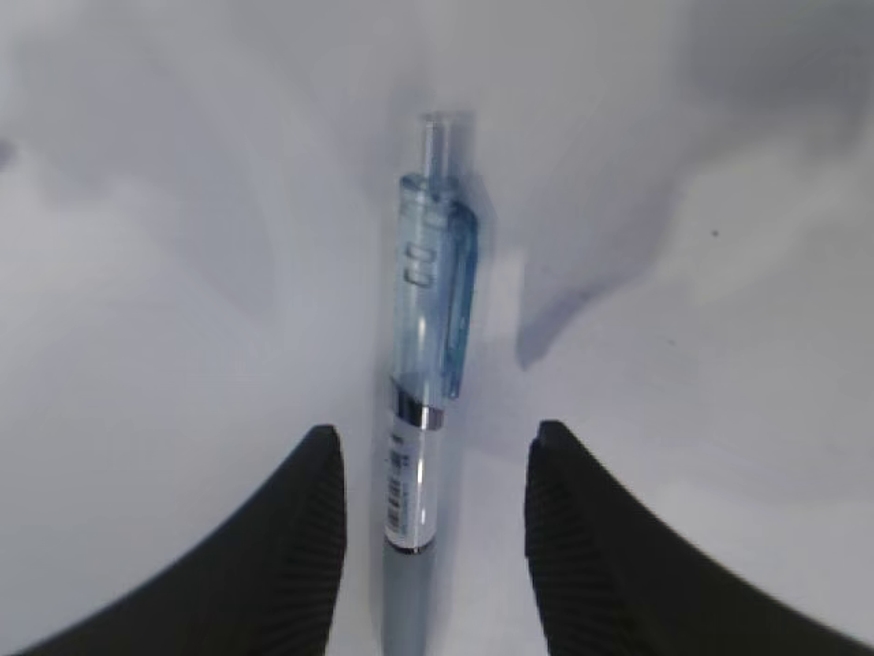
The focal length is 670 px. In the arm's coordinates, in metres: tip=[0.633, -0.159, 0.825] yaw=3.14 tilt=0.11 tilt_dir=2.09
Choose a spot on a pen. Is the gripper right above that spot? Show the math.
Pen: pixel (434, 269)
Where the gripper would land: (426, 387)
Offset right in the picture ≈ 0.002 m
Offset up in the picture ≈ 0.025 m
Picture right, in the arm's axes = (cos(yaw), sin(yaw)) = (cos(3.14), sin(3.14)) = (-1.000, 0.002)
Picture up, in the arm's axes = (-sin(yaw), cos(yaw)) = (-0.002, -1.000)
Move = offset right · picture right + offset up · picture up = 0.002 · (-1.000, 0.002) + 0.025 · (-0.002, -1.000) = (-0.002, -0.025) m
Goal = tip + move = (0.633, -0.159) + (-0.002, -0.025) = (0.631, -0.184) m
Distance to move = √((-0.002)² + (-0.025)²) = 0.025 m
Lined up (within 0.02 m)? 0.025 ≥ 0.02, so no
